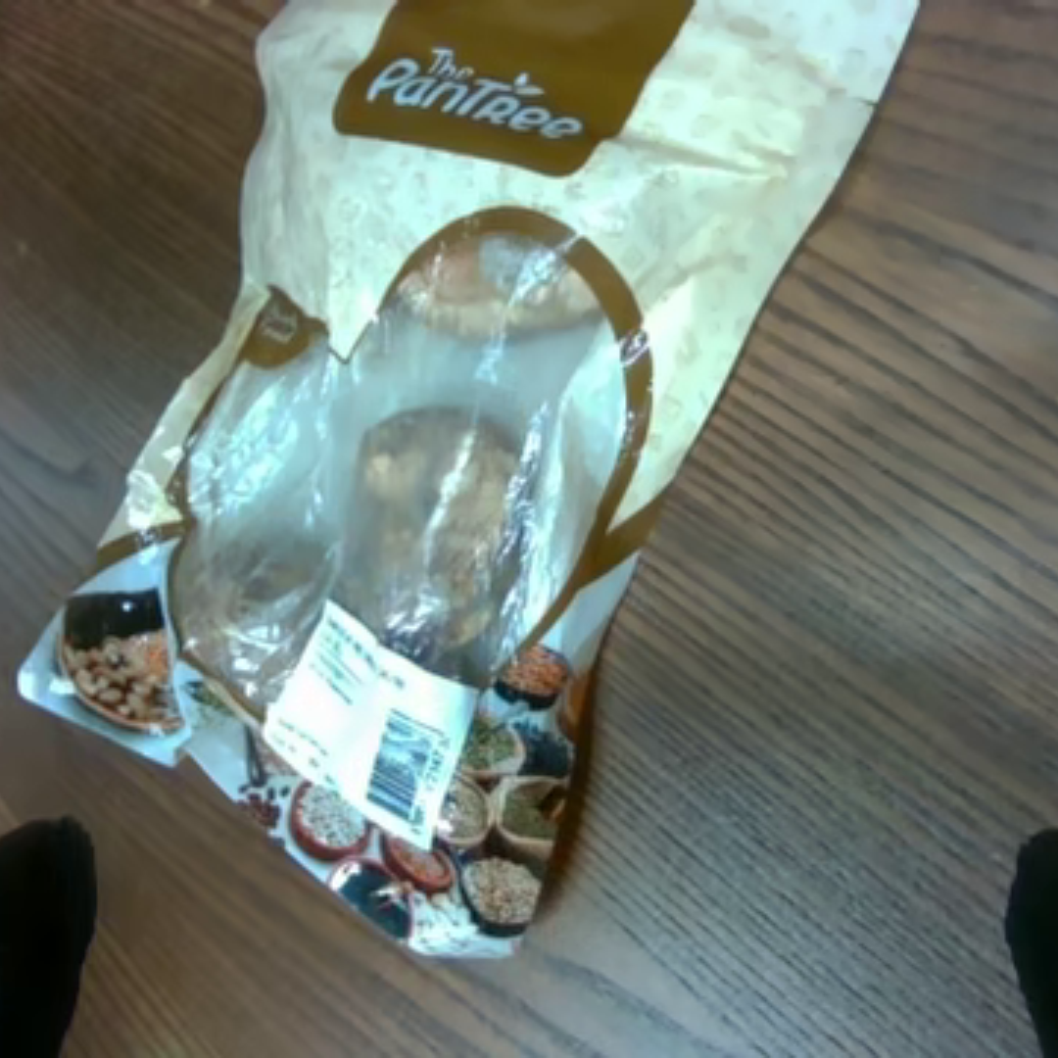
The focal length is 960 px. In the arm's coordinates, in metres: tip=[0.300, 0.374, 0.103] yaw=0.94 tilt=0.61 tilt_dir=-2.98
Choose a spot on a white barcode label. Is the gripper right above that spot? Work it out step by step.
White barcode label: pixel (368, 718)
Spot straight below the gripper: (803, 693)
Gap right in the picture ~ -0.087 m
Gap up in the picture ~ -0.009 m
Picture right, in the arm's axes = (cos(yaw), sin(yaw)) = (cos(0.94), sin(0.94)) = (0.590, 0.808)
Picture up, in the arm's axes = (-sin(yaw), cos(yaw)) = (-0.808, 0.590)
Move = gap right * picture right + gap up * picture up = -0.087 * (0.590, 0.808) + (-0.009) * (-0.808, 0.590) = (-0.044, -0.076) m
Target = tip + move = (0.300, 0.374) + (-0.044, -0.076) = (0.256, 0.298) m
Length of the move = sqrt((-0.044)**2 + (-0.076)**2) = 0.088 m
Lined up (within 0.02 m)? 0.088 >= 0.02, so no
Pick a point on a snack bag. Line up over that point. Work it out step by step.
Snack bag: pixel (545, 171)
Spot straight below the gripper: (803, 693)
Gap right in the picture ~ -0.045 m
Gap up in the picture ~ 0.103 m
Picture right, in the arm's axes = (cos(yaw), sin(yaw)) = (cos(0.94), sin(0.94)) = (0.590, 0.808)
Picture up, in the arm's axes = (-sin(yaw), cos(yaw)) = (-0.808, 0.590)
Move = gap right * picture right + gap up * picture up = -0.045 * (0.590, 0.808) + 0.103 * (-0.808, 0.590) = (-0.110, 0.024) m
Target = tip + move = (0.300, 0.374) + (-0.110, 0.024) = (0.190, 0.398) m
Length of the move = sqrt((-0.110)**2 + 0.024**2) = 0.113 m
Lined up before the move (within 0.02 m)? 0.113 >= 0.02, so no
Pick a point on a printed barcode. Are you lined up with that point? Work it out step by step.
Printed barcode: pixel (407, 762)
Spot straight below the gripper: (803, 693)
Gap right in the picture ~ -0.077 m
Gap up in the picture ~ -0.018 m
Picture right, in the arm's axes = (cos(yaw), sin(yaw)) = (cos(0.94), sin(0.94)) = (0.590, 0.808)
Picture up, in the arm's axes = (-sin(yaw), cos(yaw)) = (-0.808, 0.590)
Move = gap right * picture right + gap up * picture up = -0.077 * (0.590, 0.808) + (-0.018) * (-0.808, 0.590) = (-0.031, -0.073) m
Target = tip + move = (0.300, 0.374) + (-0.031, -0.073) = (0.269, 0.301) m
Length of the move = sqrt((-0.031)**2 + (-0.073)**2) = 0.079 m
Lined up (within 0.02 m)? 0.079 >= 0.02, so no
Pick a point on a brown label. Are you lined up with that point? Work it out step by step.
Brown label: pixel (498, 77)
Spot straight below the gripper: (803, 693)
Gap right in the picture ~ -0.062 m
Gap up in the picture ~ 0.129 m
Picture right, in the arm's axes = (cos(yaw), sin(yaw)) = (cos(0.94), sin(0.94)) = (0.590, 0.808)
Picture up, in the arm's axes = (-sin(yaw), cos(yaw)) = (-0.808, 0.590)
Move = gap right * picture right + gap up * picture up = -0.062 * (0.590, 0.808) + 0.129 * (-0.808, 0.590) = (-0.141, 0.026) m
Target = tip + move = (0.300, 0.374) + (-0.141, 0.026) = (0.159, 0.400) m
Length of the move = sqrt((-0.141)**2 + 0.026**2) = 0.143 m
Lined up (within 0.02 m)? 0.143 >= 0.02, so no
